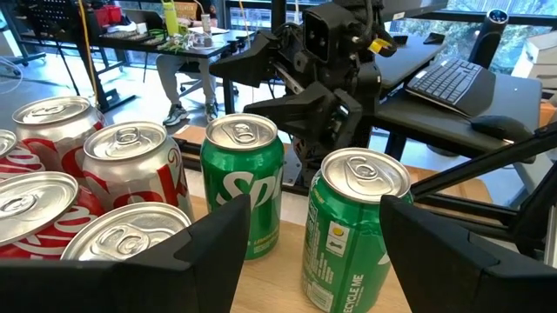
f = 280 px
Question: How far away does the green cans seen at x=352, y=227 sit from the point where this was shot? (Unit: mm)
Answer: 162 millimetres

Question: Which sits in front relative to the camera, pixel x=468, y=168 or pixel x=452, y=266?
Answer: pixel x=452, y=266

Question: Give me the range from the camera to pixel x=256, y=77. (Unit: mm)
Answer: 330 millimetres

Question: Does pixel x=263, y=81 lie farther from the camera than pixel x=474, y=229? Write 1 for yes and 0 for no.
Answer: 0

